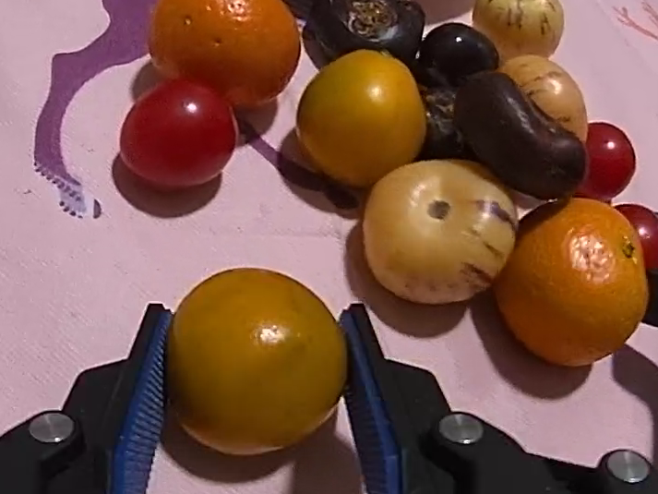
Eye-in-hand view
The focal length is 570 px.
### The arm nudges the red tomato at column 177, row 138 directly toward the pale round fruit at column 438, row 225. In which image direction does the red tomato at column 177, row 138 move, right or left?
right

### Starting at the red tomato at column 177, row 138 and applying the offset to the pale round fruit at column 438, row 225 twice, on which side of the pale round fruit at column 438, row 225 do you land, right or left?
right

